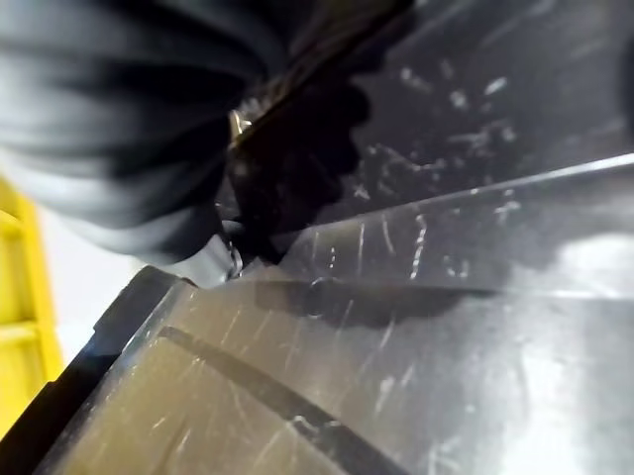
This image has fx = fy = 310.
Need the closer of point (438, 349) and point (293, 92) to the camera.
point (438, 349)
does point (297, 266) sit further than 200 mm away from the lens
No.
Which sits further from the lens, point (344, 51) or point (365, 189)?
point (365, 189)
